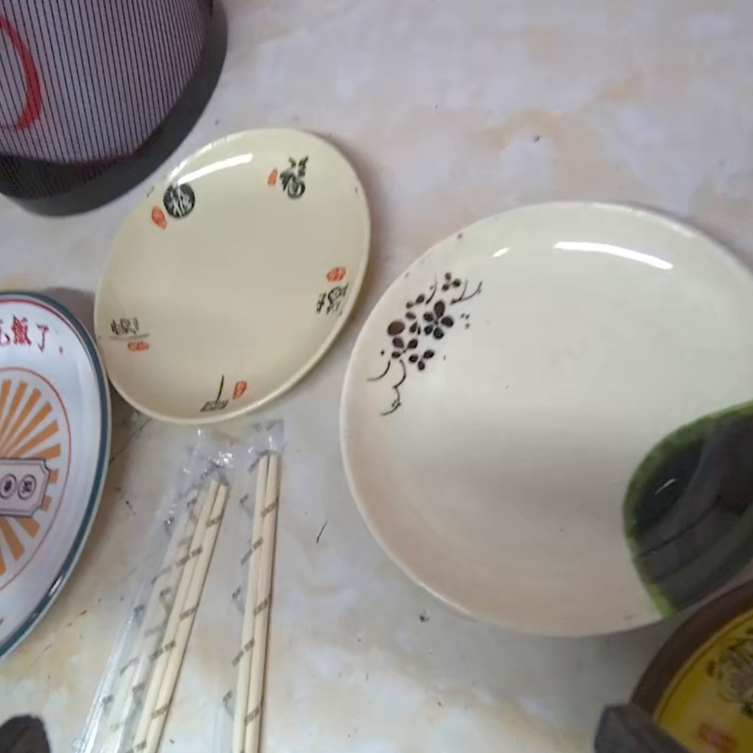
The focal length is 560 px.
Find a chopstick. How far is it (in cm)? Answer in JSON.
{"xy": [269, 480], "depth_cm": 25.3}
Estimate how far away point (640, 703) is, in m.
0.174
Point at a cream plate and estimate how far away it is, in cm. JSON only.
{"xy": [235, 270], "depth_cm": 29.8}
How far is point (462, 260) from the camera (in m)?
0.243
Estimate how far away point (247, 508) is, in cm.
25.2
